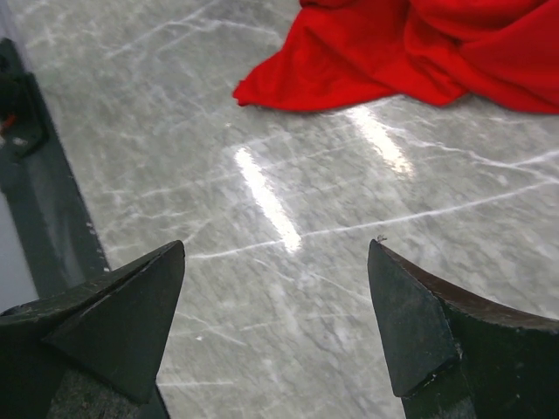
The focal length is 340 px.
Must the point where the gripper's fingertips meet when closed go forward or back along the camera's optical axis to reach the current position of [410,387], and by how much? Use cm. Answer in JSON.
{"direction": "back", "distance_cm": 5.2}

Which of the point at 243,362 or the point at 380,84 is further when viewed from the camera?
the point at 243,362

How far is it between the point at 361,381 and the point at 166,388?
0.21 m

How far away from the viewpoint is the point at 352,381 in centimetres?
29.5

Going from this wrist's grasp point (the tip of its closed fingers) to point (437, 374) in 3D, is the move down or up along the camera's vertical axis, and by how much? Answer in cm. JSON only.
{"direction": "down", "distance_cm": 2.1}

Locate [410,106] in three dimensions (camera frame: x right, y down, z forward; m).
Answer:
(0.109, -0.088, 0.300)

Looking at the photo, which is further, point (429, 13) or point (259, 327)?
point (259, 327)

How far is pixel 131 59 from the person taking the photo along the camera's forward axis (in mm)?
429

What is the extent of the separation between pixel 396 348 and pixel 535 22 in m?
0.22

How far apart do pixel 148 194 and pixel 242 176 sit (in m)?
0.12

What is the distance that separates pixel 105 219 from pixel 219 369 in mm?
227

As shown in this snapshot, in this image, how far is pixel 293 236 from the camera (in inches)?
12.90

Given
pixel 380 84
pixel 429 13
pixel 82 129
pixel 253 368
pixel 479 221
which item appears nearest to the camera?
pixel 429 13

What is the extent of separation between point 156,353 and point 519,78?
0.926ft

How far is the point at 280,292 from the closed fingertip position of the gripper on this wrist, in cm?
18.8

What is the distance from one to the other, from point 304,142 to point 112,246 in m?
0.26

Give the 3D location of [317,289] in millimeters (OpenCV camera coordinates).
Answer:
(29, 75, 314)

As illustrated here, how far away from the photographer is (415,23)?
0.908 feet

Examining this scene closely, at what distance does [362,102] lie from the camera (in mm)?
316

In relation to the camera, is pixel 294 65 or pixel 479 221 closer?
pixel 479 221

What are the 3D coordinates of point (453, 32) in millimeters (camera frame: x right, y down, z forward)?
(121, -126, 244)

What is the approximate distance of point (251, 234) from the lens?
13.51 inches

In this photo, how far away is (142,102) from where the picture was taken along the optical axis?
1.361 ft

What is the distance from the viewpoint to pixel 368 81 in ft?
1.01

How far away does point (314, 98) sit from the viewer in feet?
1.06

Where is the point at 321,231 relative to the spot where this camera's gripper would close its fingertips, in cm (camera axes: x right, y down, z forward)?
(3.8, 0.4, 16.8)

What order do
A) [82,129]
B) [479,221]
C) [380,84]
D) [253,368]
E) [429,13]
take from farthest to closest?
[82,129]
[253,368]
[380,84]
[479,221]
[429,13]
